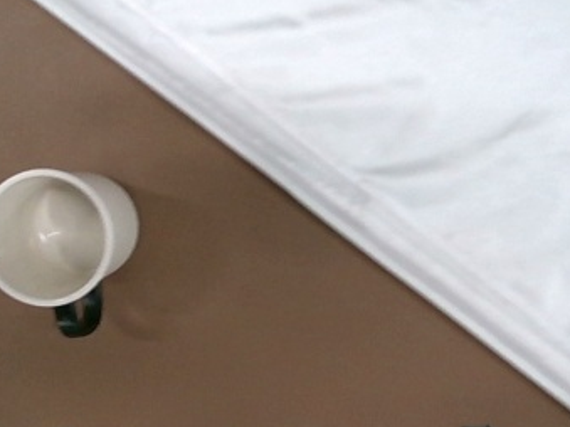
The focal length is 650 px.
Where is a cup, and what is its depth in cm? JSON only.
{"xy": [54, 231], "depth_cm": 52.5}
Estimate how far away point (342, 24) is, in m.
0.515
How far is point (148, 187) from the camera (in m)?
0.525
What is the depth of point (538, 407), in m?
0.531
